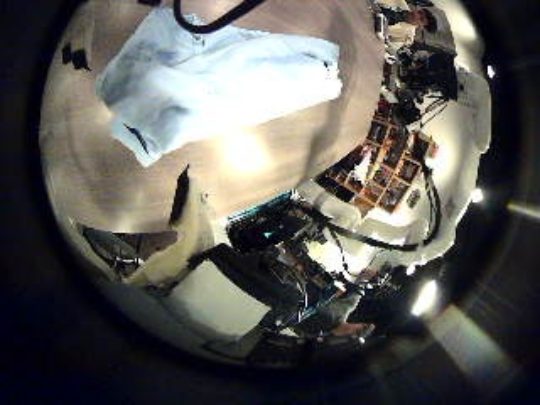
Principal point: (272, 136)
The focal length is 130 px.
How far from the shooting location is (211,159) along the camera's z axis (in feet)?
0.728

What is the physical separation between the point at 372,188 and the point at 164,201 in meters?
2.999

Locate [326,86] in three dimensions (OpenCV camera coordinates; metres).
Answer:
(0.150, -0.137, 0.323)

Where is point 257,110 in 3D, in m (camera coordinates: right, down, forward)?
(-0.027, -0.048, 0.232)

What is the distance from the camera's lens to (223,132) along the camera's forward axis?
218 mm

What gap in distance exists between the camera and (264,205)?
509 millimetres

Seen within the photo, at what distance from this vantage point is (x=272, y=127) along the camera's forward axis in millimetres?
277

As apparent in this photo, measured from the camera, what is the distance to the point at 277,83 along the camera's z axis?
23.6cm

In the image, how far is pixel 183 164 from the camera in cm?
19.2

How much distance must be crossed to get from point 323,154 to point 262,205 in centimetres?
32.5

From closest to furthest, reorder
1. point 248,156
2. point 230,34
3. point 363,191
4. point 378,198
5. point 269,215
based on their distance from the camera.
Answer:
point 230,34 < point 248,156 < point 269,215 < point 378,198 < point 363,191

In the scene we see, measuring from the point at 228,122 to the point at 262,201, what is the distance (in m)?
0.267

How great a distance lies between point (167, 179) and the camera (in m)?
0.182

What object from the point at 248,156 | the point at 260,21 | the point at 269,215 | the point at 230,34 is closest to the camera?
the point at 230,34

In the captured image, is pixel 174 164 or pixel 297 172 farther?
pixel 297 172

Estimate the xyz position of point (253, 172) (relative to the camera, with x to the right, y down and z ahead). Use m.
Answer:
(-0.043, 0.086, 0.294)

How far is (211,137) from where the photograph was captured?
20.8 cm

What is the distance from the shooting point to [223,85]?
0.587 feet

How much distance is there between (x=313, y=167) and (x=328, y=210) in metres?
0.204

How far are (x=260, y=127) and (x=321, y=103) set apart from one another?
20.1 centimetres

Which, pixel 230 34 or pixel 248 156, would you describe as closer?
pixel 230 34

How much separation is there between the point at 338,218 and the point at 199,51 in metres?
0.628

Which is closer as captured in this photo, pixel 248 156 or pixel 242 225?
pixel 248 156
